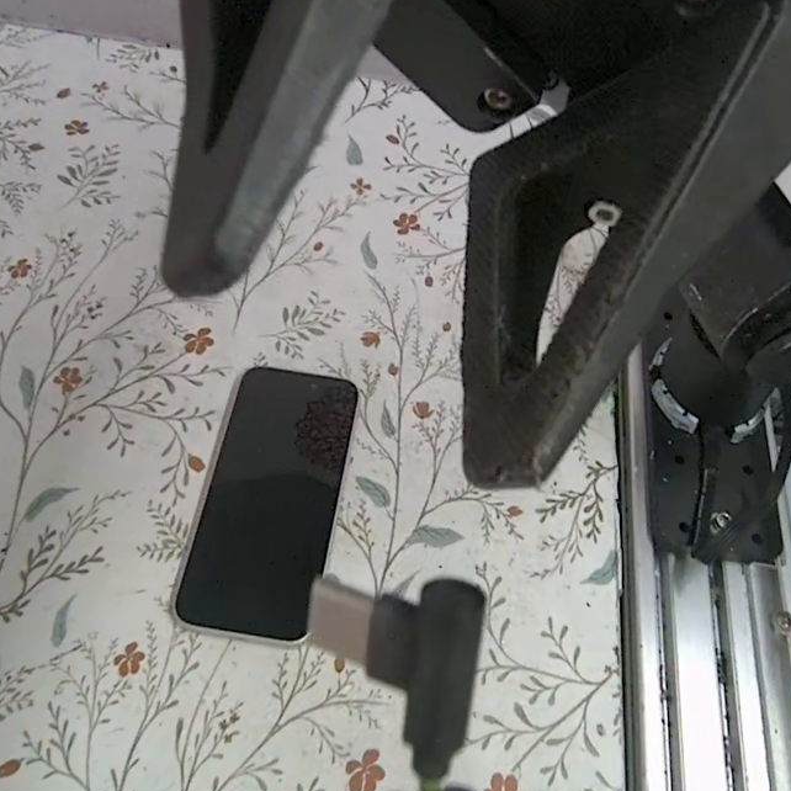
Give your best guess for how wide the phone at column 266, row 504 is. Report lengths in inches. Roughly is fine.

roughly 3 inches

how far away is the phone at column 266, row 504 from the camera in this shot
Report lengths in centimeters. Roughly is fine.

roughly 44 centimeters

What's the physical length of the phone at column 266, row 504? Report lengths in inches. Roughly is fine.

roughly 6 inches

